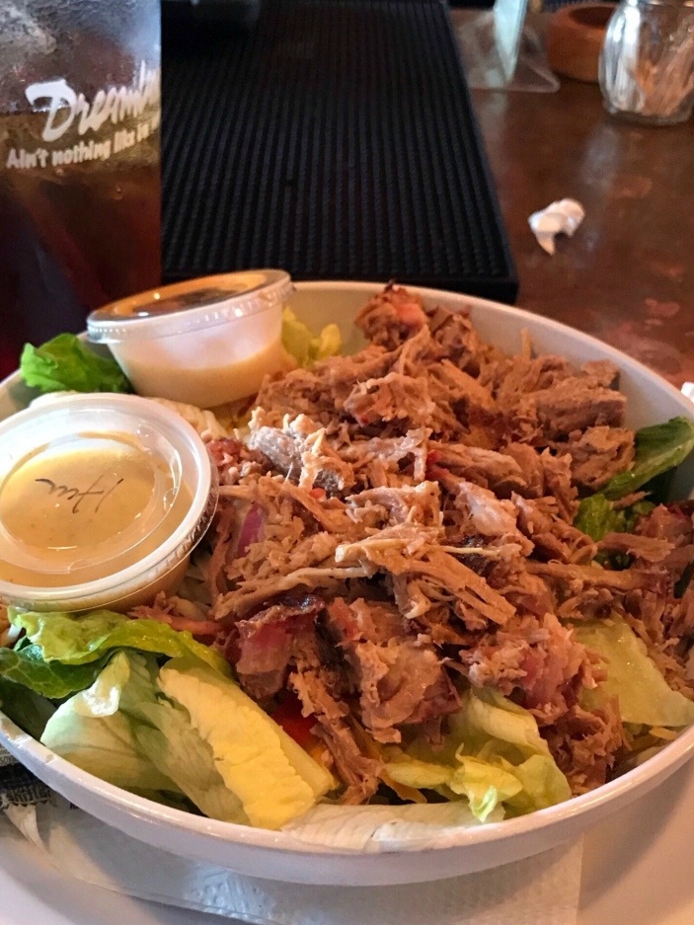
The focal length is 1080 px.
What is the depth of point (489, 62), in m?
0.688
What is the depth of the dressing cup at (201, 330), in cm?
34.0
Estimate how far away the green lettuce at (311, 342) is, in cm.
36.9
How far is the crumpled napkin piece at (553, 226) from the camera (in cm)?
51.2
